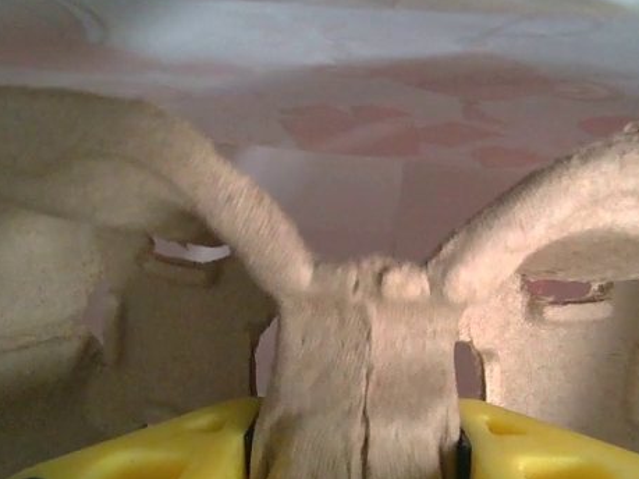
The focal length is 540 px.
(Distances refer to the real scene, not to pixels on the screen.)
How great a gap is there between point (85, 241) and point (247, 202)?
0.169 feet

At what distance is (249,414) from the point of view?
8.3cm

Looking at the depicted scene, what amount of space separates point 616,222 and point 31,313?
10.0 centimetres

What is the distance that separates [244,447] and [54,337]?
51mm

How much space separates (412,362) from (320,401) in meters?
0.012

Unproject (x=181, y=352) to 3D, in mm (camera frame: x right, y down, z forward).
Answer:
(-25, 21, 102)

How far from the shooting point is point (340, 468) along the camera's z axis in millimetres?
64

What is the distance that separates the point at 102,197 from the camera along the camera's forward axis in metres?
0.075

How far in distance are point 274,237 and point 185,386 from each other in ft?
0.167

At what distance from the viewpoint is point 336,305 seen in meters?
0.066

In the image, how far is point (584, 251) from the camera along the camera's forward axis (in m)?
0.079

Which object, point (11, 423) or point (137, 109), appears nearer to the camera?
point (137, 109)

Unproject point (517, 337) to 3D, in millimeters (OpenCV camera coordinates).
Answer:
(38, 19, 102)

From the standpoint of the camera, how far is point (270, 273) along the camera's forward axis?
0.065 meters

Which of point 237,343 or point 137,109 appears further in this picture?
point 237,343

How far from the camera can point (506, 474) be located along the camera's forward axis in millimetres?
64

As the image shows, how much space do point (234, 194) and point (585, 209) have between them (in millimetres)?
43

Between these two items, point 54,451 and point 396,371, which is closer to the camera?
point 396,371

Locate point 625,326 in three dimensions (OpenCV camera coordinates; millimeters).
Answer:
(64, 18, 109)

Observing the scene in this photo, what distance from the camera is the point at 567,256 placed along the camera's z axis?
0.271ft

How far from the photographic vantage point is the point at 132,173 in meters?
0.069
